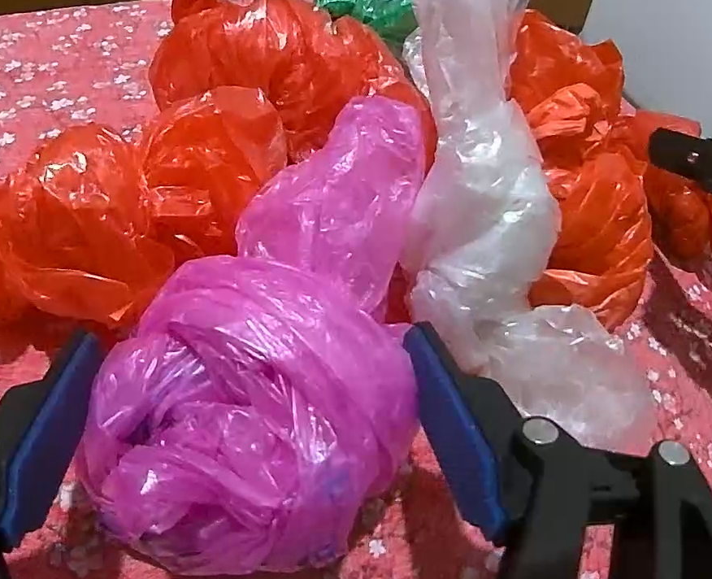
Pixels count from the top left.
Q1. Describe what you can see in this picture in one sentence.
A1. Crumpled plastic bags in pink, red-orange, whitish clear and green lie on a red floral cloth, with the gripper's blue-padded jaws on either side of the pink one.

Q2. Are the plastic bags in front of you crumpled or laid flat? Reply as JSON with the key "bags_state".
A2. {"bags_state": "crumpled"}

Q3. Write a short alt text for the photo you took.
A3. A robot gripper's jaws around a pink plastic bag, with more colourful bags behind it on a flowered cloth.

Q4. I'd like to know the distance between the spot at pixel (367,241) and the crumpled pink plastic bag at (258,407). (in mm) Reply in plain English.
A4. roughly 48 mm

